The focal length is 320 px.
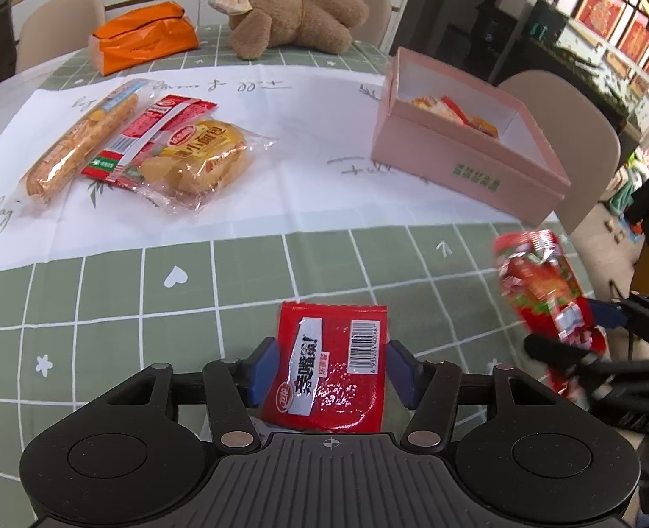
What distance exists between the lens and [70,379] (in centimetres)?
12.7

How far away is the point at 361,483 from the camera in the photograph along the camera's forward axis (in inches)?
1.89

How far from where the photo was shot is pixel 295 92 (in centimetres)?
32.7

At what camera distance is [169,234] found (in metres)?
0.193

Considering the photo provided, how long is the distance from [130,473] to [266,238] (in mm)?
173

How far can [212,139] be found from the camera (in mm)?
203

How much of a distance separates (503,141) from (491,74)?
1.959 m

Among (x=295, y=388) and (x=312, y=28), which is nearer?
(x=295, y=388)

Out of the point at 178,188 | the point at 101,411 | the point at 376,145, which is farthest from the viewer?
the point at 376,145

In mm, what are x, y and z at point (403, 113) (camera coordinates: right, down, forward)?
(65, -124, 234)

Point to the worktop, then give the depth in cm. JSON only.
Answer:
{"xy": [117, 296], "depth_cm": 16.2}

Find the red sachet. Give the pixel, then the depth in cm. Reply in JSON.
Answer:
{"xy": [329, 364], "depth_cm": 14.4}

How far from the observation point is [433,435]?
0.200 ft

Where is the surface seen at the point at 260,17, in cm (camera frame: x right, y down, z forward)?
(-8.9, -34.1, 33.3)

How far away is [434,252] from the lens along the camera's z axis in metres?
0.231

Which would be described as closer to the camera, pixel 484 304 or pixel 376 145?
pixel 484 304

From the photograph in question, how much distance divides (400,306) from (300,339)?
0.256 feet

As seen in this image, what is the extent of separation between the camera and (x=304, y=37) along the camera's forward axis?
39.5 cm

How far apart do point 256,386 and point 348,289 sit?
11.0 centimetres
